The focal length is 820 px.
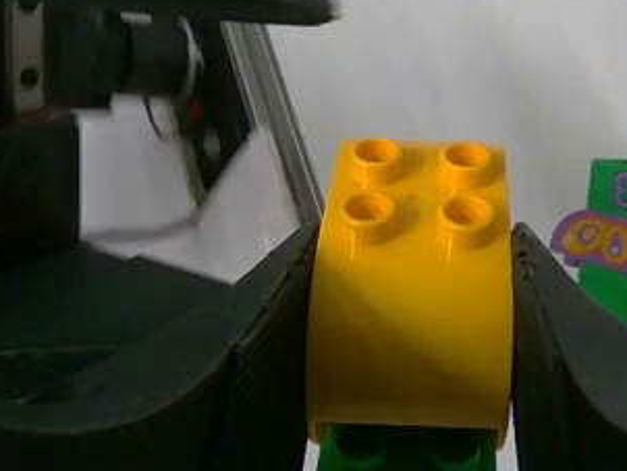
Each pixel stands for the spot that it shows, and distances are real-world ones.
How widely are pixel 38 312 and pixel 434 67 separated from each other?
0.259 metres

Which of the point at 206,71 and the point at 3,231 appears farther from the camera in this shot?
the point at 206,71

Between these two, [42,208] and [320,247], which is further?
[42,208]

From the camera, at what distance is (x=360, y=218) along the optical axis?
13.5cm

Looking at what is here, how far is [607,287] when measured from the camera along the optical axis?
0.284 m

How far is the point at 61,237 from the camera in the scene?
24.2cm

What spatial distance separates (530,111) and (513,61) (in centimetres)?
2.6

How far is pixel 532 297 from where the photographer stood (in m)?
0.105

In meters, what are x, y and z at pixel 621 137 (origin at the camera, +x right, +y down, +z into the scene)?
(0.123, -0.039, 0.311)

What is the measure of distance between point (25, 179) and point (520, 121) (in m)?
0.216

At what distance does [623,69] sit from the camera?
12.11 inches

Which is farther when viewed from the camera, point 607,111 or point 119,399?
point 607,111

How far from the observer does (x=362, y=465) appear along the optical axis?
0.445ft

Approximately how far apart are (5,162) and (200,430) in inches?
6.34

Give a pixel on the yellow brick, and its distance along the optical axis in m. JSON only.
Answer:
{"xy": [412, 295], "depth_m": 0.123}

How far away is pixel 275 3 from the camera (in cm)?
16.8

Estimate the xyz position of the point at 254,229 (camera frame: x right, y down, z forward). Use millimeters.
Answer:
(-38, -5, 569)

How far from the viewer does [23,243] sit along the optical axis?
232mm
